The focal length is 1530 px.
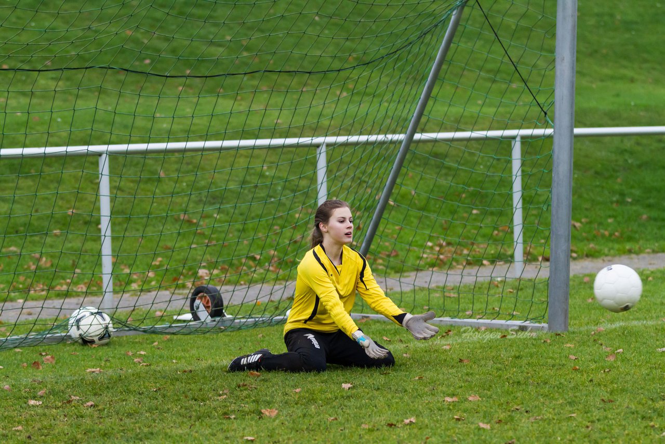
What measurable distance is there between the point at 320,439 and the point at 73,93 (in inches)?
924

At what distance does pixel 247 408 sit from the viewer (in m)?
8.05

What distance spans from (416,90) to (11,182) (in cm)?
1108

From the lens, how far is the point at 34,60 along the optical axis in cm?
3020

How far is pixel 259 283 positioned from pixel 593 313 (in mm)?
5464

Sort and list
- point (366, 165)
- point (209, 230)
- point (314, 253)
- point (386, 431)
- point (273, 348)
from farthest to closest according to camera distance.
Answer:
1. point (209, 230)
2. point (366, 165)
3. point (273, 348)
4. point (314, 253)
5. point (386, 431)

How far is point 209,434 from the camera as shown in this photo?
7336mm

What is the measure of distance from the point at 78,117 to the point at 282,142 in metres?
13.4

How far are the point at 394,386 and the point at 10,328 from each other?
6.24m

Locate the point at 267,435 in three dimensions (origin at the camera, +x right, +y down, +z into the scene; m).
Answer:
(-0.31, 1.00, 7.19)

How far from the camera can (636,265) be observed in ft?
60.9

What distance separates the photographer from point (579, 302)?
14211 millimetres

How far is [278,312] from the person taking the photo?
14.4 metres

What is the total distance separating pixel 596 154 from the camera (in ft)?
94.5

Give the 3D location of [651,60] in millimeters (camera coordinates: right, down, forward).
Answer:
(8681, -4401, 41531)

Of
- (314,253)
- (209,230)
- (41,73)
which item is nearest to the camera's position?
(314,253)

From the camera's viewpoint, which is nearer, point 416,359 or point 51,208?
point 416,359

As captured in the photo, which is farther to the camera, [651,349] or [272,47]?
[272,47]

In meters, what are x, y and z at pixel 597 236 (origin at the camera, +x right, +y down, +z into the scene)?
(3.87, 0.21, 22.34)

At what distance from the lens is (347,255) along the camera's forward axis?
32.6 feet

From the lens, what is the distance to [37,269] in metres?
18.7

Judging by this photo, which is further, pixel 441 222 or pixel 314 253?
pixel 441 222

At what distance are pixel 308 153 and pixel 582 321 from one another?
12.7 metres
